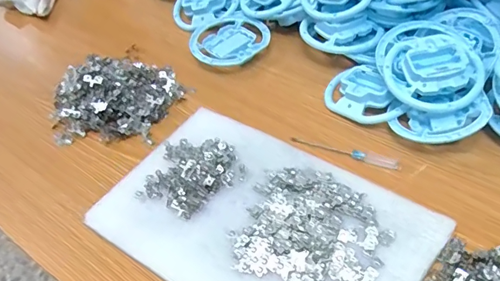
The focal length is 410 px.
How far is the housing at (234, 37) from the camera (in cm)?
56.4
